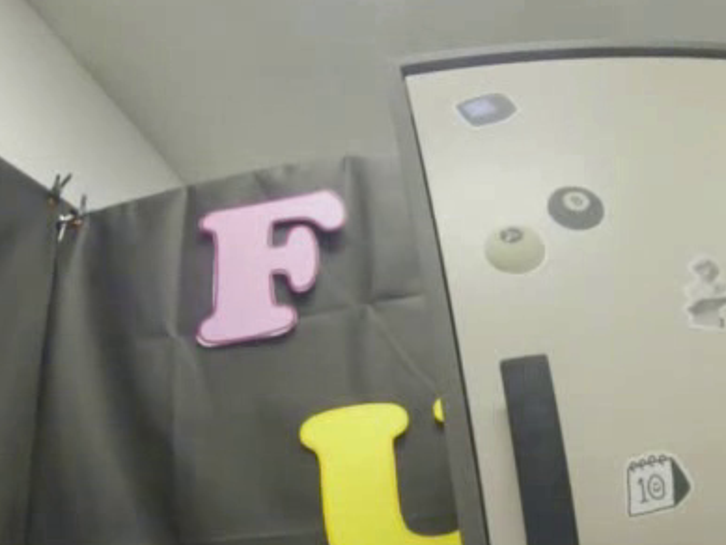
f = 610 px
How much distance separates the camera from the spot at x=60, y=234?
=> about 1.26 m
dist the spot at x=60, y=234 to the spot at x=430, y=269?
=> about 1.12 m
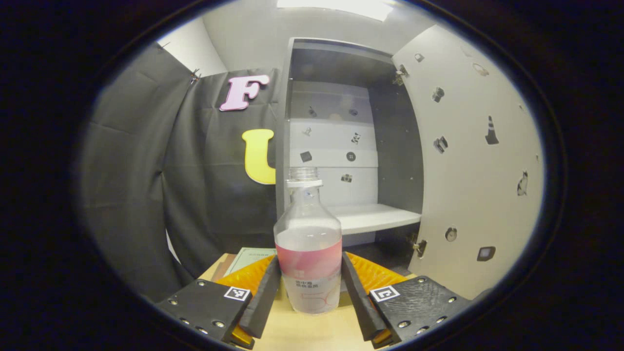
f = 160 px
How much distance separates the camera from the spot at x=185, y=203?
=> about 0.67 m
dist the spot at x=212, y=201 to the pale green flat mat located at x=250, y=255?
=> about 0.40 m
